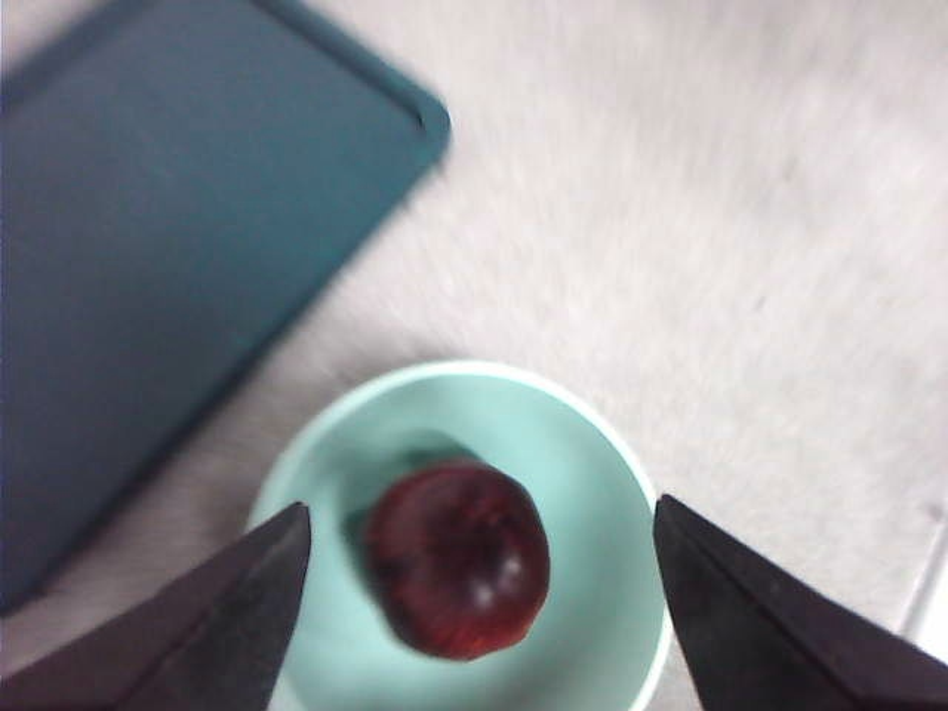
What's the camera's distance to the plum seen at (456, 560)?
approximately 18.6 cm
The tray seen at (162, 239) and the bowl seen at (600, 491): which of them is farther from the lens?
the tray
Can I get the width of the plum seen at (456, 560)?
approximately 5.2 cm
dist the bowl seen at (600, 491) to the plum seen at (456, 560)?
approximately 6.1 cm
